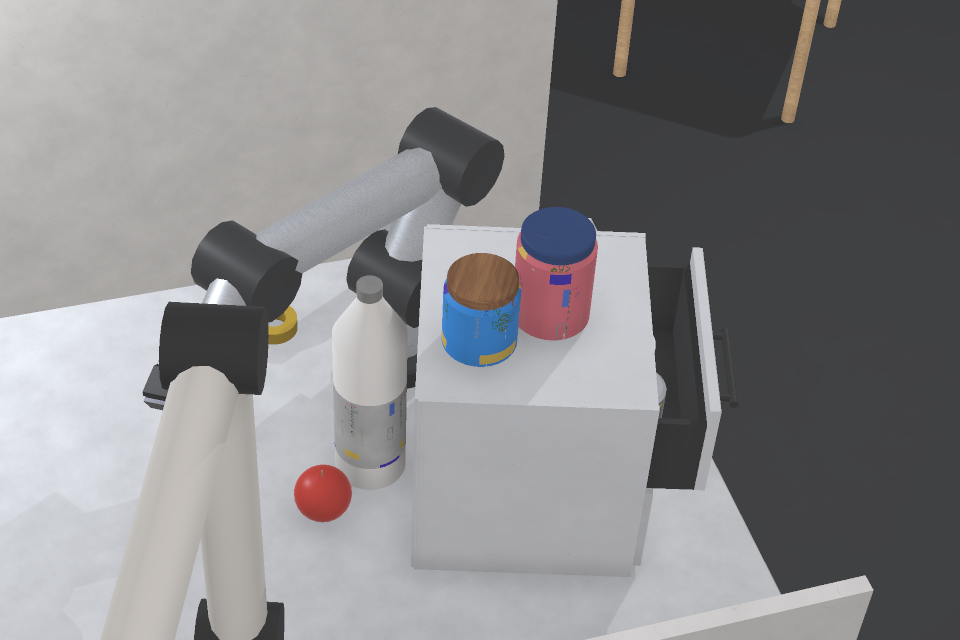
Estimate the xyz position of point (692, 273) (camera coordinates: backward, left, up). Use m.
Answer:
(-2.024, -0.251, 0.055)

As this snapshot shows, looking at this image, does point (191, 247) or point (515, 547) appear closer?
point (515, 547)

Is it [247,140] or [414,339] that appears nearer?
[414,339]

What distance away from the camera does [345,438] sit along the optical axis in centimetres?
206.7

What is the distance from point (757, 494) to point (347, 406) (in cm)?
112.3

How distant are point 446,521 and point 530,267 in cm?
33.5

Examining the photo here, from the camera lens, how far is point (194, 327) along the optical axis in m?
1.464

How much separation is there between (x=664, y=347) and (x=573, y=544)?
27.4cm

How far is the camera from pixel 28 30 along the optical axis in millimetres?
2280

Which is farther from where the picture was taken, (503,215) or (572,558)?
(503,215)

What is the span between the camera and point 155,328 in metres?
2.299

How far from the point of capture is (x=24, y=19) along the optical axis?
226.6 centimetres

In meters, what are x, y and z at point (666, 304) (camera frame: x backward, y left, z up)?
(-2.085, -0.227, 0.019)

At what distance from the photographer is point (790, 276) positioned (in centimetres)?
331.7

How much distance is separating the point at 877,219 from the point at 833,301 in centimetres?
27.0

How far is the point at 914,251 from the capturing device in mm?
3383

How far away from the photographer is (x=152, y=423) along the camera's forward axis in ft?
7.155
